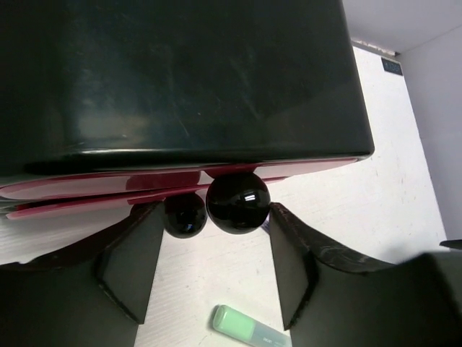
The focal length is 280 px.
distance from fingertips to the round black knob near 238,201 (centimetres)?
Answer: 2.2 centimetres
